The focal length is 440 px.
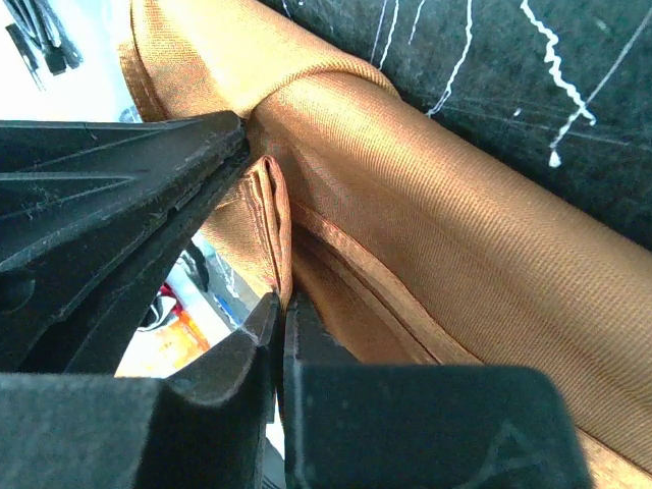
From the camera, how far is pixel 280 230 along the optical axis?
0.420 feet

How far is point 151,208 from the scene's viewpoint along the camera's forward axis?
0.113m

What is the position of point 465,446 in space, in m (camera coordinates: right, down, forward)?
(0.009, 0.014, 0.030)

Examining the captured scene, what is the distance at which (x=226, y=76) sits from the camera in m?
0.117

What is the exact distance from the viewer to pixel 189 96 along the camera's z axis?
0.452ft

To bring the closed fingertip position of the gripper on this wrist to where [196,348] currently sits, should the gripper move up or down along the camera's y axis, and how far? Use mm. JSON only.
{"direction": "down", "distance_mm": 155}

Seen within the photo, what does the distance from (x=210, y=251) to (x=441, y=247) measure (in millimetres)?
276

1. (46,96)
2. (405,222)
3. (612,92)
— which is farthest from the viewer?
(46,96)

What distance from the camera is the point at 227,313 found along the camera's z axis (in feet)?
1.355

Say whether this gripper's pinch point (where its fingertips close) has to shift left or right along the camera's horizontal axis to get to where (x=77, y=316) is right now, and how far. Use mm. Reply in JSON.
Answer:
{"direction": "left", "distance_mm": 49}

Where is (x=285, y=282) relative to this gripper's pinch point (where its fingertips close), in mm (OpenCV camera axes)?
(2, -8, -17)

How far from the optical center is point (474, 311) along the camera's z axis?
0.102 m

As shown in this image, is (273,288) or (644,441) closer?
(644,441)

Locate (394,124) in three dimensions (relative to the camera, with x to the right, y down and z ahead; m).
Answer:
(0.014, -0.024, 0.090)

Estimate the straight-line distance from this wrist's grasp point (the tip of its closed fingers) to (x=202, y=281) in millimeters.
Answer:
292

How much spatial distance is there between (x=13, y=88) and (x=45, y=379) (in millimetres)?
671

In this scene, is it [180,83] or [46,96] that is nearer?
[180,83]

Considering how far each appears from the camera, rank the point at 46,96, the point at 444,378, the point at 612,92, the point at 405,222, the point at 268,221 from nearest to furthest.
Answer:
the point at 444,378 < the point at 612,92 < the point at 405,222 < the point at 268,221 < the point at 46,96

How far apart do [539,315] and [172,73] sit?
12.2 cm

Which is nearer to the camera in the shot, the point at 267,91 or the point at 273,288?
the point at 267,91

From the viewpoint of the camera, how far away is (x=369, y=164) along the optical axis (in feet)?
0.312

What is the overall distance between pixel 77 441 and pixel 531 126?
0.260 feet

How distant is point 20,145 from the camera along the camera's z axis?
4.92 inches

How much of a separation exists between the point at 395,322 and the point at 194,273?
0.325m

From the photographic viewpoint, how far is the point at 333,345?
0.094 m

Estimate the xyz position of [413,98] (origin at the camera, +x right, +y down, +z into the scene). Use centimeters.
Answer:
(1.8, -3.1, 9.5)
